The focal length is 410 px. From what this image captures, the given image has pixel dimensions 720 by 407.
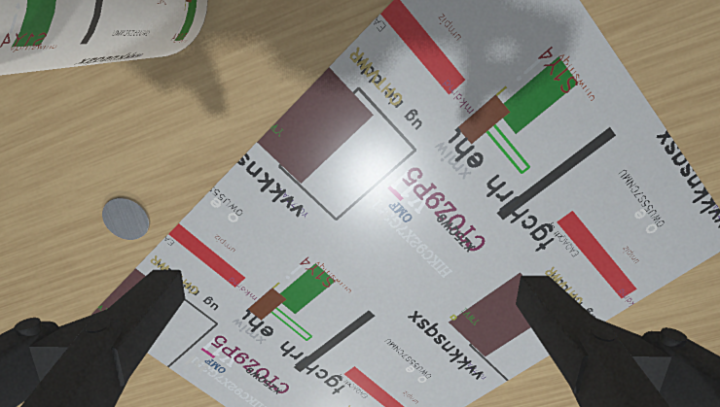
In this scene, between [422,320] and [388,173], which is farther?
[422,320]

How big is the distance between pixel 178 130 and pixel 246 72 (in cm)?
4.5

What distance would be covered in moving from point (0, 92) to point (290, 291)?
172 millimetres

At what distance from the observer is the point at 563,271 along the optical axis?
0.742 ft

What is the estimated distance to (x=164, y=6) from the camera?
13.6cm

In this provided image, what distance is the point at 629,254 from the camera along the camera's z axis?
0.222 meters

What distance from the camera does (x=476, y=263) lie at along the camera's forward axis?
0.736ft

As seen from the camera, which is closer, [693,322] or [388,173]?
[388,173]

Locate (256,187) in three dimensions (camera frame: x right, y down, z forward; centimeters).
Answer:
(-5.3, -0.8, 20.8)

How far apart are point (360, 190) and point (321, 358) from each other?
0.114 m

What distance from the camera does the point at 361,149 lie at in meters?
0.200

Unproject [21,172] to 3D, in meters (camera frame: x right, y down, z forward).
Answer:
(-0.173, -0.016, 0.205)

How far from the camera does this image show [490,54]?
18.3 cm

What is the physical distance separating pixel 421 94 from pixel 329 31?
50 millimetres

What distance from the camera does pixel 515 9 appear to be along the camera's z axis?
0.579 ft

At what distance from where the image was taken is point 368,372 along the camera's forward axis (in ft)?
0.837

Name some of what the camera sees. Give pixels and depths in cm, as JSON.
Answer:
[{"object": "coin", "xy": [126, 218], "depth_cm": 21.2}]
